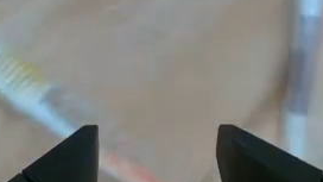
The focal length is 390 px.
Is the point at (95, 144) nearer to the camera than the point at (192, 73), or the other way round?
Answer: point at (95, 144)
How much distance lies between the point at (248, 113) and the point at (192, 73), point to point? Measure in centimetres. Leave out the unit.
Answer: 3.8
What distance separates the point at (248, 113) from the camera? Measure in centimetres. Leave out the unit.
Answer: 21.1
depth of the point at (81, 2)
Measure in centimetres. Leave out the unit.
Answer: 18.4
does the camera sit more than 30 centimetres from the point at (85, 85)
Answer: No
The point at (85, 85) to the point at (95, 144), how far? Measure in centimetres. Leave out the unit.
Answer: 8.6
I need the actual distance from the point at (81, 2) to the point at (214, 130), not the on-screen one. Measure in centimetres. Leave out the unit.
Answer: 9.2
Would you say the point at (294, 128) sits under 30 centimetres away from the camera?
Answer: Yes
